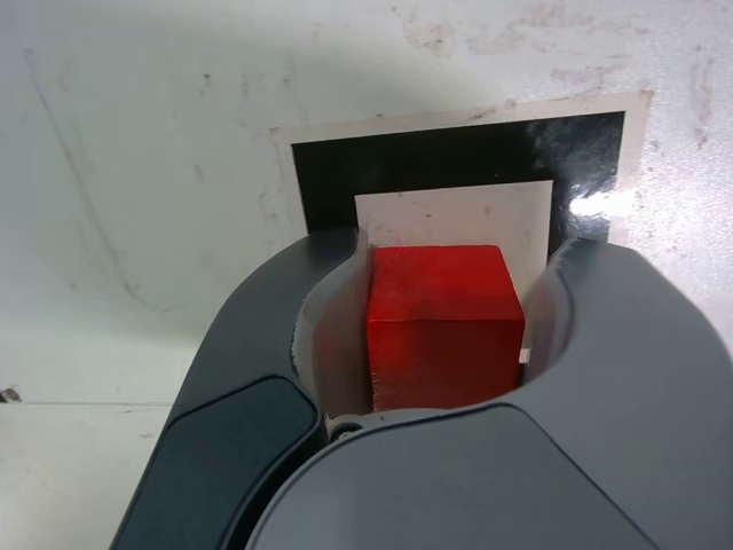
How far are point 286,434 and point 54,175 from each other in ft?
0.477

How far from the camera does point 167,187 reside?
153 mm

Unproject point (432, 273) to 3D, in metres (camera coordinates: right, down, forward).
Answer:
(0.021, -0.001, 0.133)

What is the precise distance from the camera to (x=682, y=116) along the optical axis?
123 mm

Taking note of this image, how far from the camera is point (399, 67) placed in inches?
4.97

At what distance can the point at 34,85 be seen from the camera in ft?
0.465

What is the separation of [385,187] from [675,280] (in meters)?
0.100

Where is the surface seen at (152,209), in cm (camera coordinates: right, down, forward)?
(-7.4, -2.4, 15.7)

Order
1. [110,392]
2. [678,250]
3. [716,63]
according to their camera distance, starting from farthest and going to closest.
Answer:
[110,392], [678,250], [716,63]

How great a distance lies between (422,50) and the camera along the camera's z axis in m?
0.124

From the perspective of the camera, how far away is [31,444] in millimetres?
233

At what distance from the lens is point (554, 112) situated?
4.99 inches

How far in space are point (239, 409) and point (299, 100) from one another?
0.320 feet

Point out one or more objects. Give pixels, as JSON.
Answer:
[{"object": "solid red matte cube", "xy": [446, 327]}]

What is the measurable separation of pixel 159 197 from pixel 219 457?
11.7cm

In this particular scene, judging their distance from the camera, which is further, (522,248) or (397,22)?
(522,248)

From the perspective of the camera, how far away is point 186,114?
0.140m

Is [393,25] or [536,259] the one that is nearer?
[393,25]
